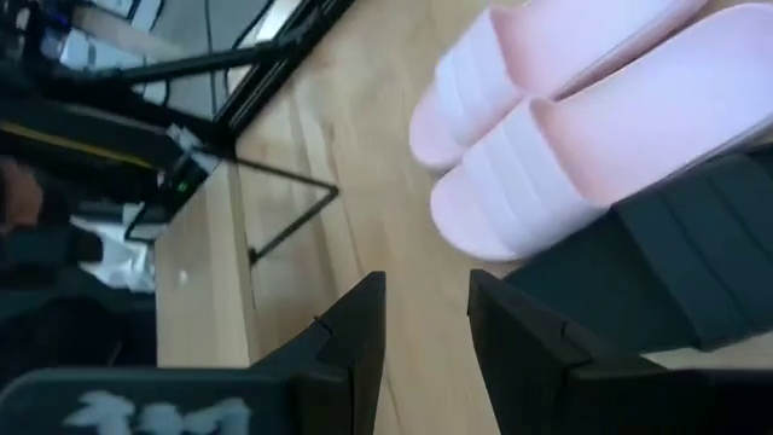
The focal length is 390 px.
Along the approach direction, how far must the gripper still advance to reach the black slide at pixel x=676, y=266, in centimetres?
8.9cm from the fingertips.
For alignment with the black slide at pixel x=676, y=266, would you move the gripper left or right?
right
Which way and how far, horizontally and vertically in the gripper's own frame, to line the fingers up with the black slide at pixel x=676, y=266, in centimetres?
Shift 14.4cm to the right and 3.9cm down.
